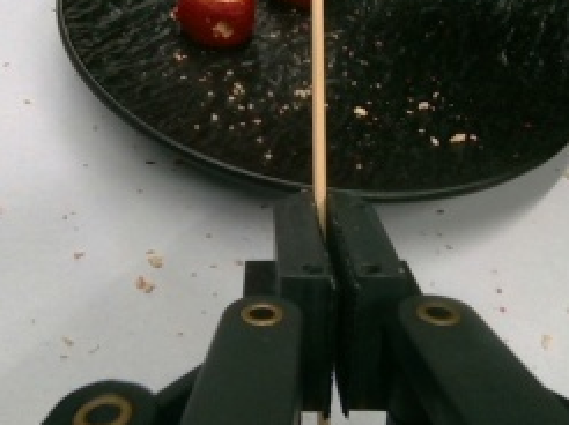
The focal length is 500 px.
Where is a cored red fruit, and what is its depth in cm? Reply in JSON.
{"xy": [216, 1], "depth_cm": 17.9}
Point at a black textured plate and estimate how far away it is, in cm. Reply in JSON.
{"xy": [466, 56], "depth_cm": 20.1}
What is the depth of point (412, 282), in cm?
7.9
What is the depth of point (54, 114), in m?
0.178
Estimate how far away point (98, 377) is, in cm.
12.7
